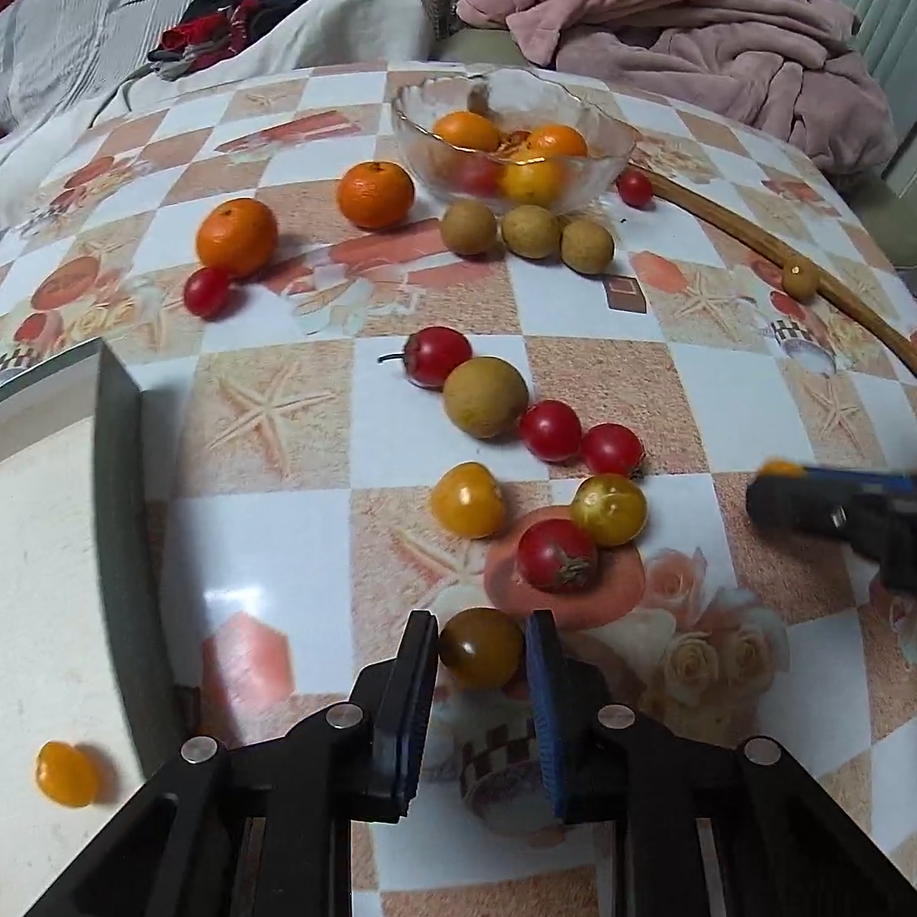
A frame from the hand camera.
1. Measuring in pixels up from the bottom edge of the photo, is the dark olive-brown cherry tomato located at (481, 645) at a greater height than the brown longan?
No
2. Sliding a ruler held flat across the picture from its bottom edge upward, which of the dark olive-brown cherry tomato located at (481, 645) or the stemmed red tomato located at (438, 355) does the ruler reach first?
The dark olive-brown cherry tomato
